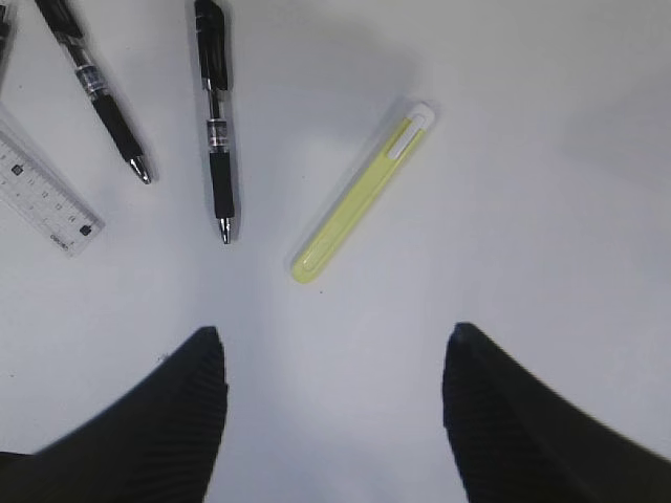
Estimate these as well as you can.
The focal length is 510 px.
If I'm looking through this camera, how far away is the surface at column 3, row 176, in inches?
Roughly 11.9 inches from the viewpoint.
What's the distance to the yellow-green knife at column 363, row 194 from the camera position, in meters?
About 0.305 meters from the camera.
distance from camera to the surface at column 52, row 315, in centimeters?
It's roughly 31.7 centimeters from the lens.
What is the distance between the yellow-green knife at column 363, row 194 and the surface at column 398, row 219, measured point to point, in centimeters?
My estimate is 2.9 centimeters.
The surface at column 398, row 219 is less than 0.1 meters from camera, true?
No.
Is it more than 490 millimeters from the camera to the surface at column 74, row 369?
No.
